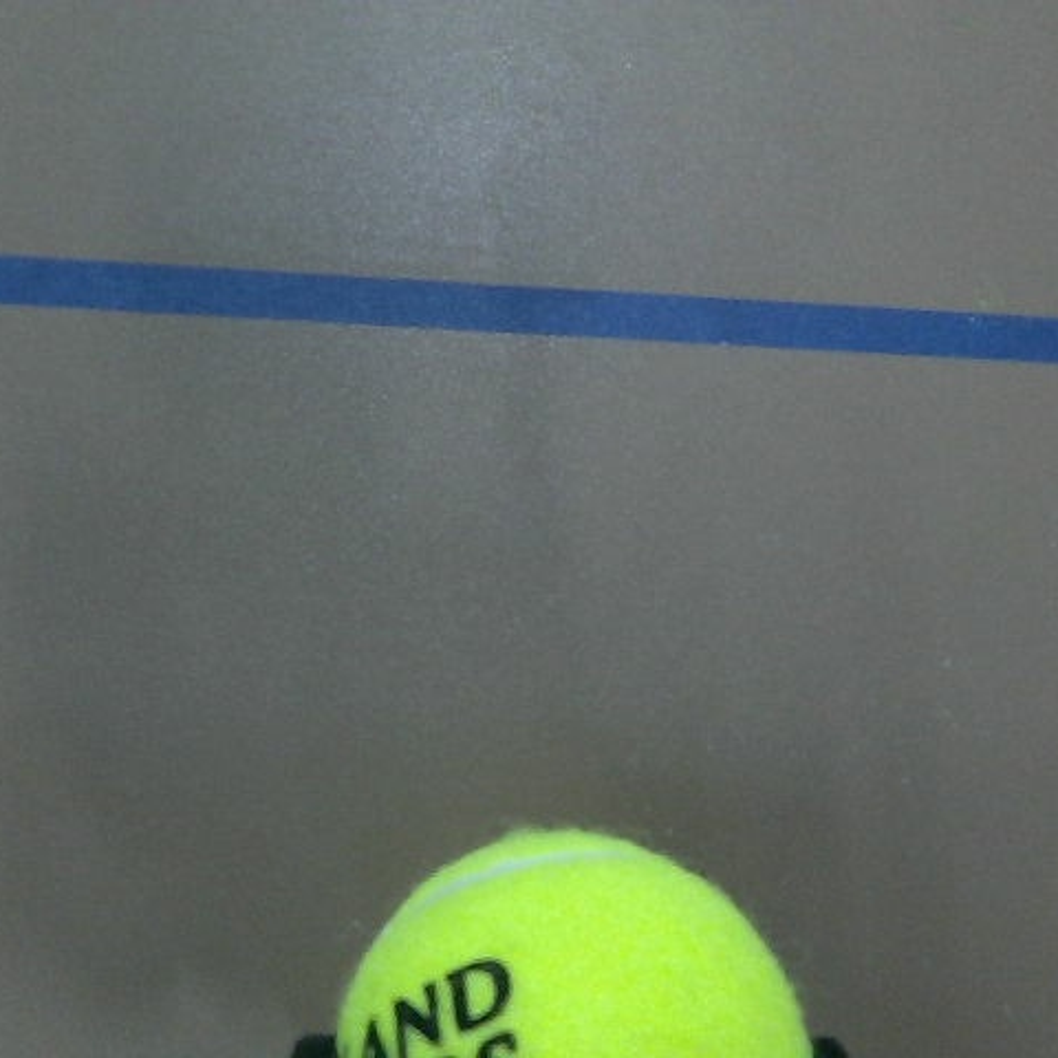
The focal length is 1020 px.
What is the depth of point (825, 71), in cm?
22.2
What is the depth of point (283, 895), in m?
0.18
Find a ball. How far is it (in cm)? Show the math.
Position in the image: (554, 942)
Edges: (373, 943), (763, 943)
Apparent size = 763 − 373 = 390 px
True size ≈ 5.2 cm
Distance = focal length × true size ÷ apparent size = 1020 × 5.2 ÷ 390 = 13.6 cm
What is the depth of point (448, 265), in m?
0.20
